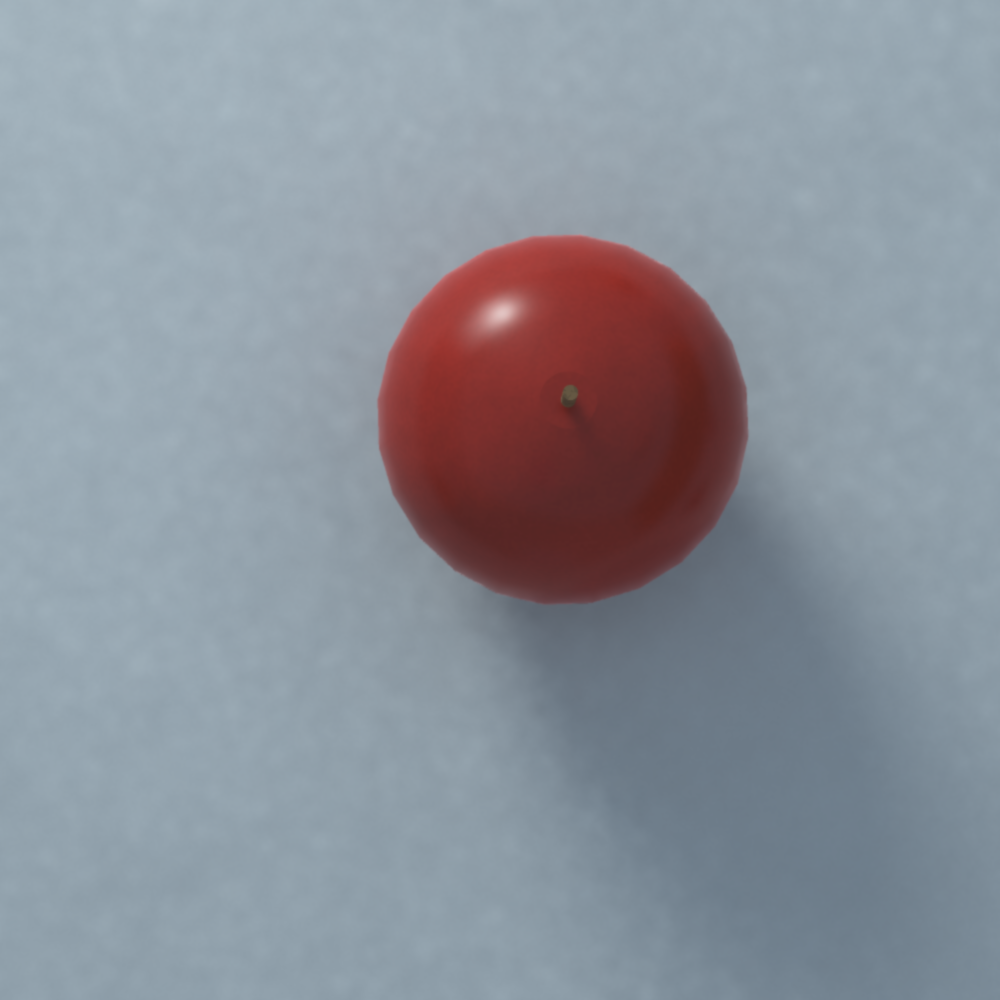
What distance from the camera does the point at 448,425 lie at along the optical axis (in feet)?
1.159

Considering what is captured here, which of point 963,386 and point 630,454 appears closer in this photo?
point 630,454

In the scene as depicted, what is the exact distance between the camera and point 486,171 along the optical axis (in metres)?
0.414

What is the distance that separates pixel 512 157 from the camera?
415mm

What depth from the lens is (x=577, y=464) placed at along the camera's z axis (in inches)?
13.73

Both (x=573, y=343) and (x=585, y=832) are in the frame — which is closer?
(x=573, y=343)

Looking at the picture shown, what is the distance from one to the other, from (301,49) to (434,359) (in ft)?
0.306

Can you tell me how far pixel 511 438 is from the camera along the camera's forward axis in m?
0.349

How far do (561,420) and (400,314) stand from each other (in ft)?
0.245

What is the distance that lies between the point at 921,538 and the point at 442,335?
4.42 inches

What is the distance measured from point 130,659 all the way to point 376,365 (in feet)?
0.248

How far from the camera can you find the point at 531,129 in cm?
41.5

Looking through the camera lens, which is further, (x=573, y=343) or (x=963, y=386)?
(x=963, y=386)

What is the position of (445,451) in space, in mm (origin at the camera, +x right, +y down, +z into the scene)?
(-9, -8, 354)

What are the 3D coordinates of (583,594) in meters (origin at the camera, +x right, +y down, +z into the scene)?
(0.015, 0.017, 0.368)

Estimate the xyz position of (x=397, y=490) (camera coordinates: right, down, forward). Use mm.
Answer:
(-18, -2, 370)

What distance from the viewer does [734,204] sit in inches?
16.30

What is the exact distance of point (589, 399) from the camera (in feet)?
1.143

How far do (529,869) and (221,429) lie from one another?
0.347 ft

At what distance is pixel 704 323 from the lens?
364 millimetres

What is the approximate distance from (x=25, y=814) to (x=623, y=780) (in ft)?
0.384
